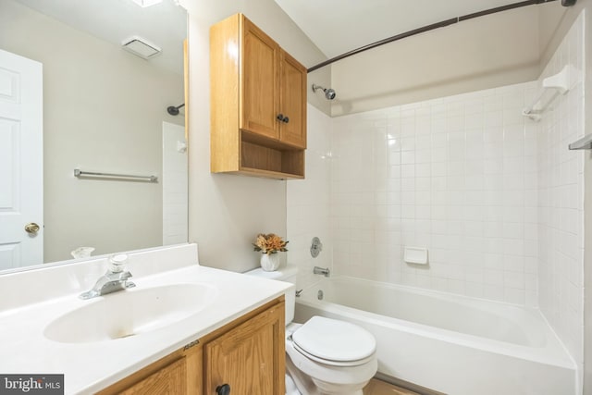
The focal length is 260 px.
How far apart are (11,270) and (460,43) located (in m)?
2.84

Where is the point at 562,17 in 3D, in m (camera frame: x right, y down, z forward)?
(1.40, -0.95, 1.39)

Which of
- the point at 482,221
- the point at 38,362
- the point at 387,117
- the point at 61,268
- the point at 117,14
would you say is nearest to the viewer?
the point at 38,362

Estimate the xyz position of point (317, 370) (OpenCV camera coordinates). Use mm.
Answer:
(101, 803, 1229)

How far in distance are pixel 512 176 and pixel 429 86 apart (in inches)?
36.3

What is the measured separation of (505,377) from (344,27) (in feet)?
7.94

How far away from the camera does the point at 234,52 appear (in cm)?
129

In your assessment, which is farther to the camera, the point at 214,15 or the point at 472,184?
the point at 472,184

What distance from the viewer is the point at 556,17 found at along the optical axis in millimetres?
1483

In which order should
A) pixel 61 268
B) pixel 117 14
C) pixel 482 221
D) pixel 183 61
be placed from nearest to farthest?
pixel 61 268 → pixel 117 14 → pixel 183 61 → pixel 482 221

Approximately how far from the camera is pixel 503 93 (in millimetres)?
1901

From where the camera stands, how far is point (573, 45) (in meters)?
1.24

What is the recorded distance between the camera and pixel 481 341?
1.36m

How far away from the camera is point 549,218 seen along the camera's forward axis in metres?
1.56

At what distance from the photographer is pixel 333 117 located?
8.59 feet

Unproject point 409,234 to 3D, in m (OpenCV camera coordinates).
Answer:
(0.95, 0.31, 2.23)

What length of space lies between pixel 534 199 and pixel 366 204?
116 cm

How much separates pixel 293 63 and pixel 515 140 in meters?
1.64

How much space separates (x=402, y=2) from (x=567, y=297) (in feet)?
6.48

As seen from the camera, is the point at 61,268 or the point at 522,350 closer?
the point at 61,268

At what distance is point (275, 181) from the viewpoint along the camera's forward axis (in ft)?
6.08

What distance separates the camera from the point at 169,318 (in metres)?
0.94
